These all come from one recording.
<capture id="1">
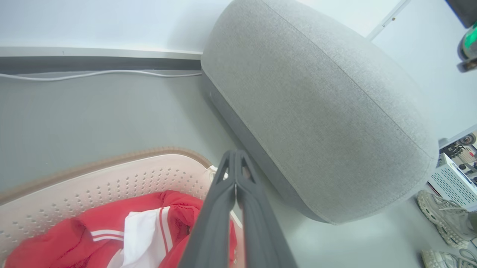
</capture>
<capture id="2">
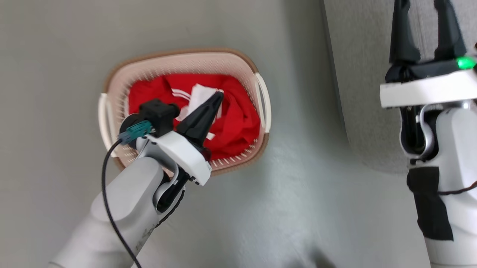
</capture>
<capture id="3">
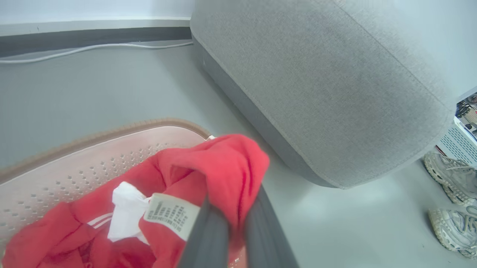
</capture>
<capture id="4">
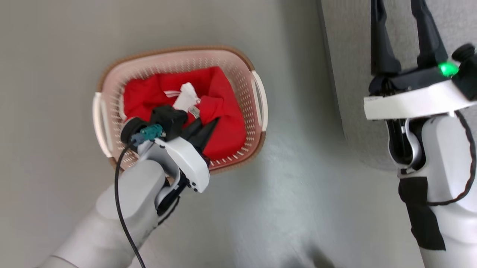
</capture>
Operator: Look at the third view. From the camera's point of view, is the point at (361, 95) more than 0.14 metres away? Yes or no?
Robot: yes
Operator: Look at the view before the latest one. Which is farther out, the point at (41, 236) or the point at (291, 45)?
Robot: The point at (291, 45) sits farther back.
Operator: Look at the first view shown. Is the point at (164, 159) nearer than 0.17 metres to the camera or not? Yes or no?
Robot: no
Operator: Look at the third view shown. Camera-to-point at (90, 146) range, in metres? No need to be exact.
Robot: 0.21 metres or so.
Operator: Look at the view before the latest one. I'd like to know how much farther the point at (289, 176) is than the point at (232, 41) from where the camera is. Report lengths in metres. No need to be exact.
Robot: by 0.11 metres
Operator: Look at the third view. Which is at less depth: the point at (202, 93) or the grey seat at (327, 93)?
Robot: Looks like the grey seat at (327, 93).
